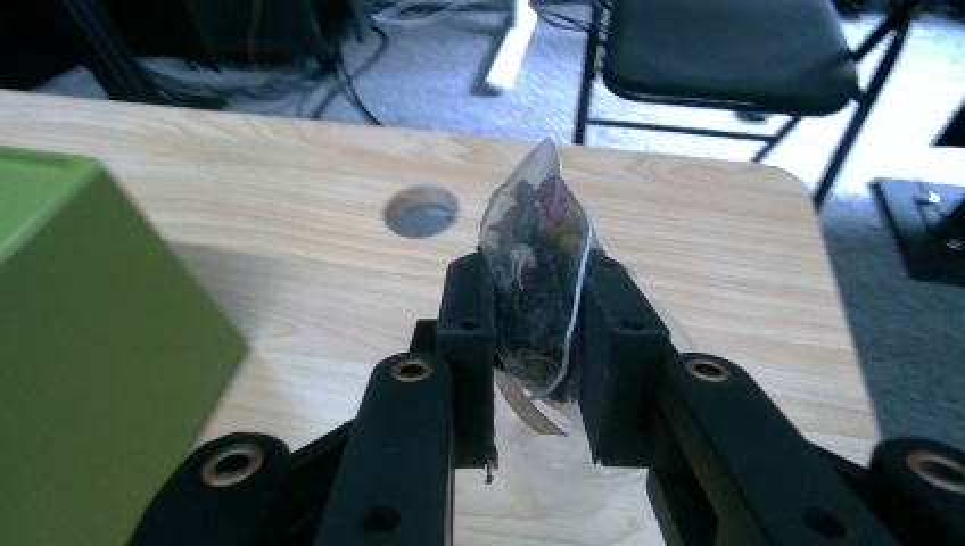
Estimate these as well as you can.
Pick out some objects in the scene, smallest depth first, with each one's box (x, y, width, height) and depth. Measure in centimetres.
1. green box: [0, 148, 246, 396]; 18.6 cm
2. black folding chair: [574, 0, 350, 207]; 73.9 cm

